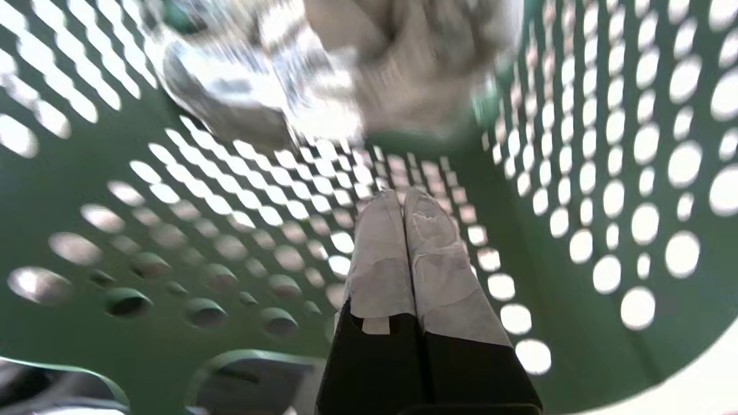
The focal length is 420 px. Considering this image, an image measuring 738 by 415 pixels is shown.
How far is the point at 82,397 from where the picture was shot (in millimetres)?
298

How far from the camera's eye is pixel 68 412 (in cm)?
29.1

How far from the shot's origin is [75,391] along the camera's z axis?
0.303 m

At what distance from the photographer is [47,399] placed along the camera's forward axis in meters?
0.302

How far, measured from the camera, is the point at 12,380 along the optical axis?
33.5 centimetres

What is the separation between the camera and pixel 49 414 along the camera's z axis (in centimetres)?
29.0

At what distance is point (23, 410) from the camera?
298 mm
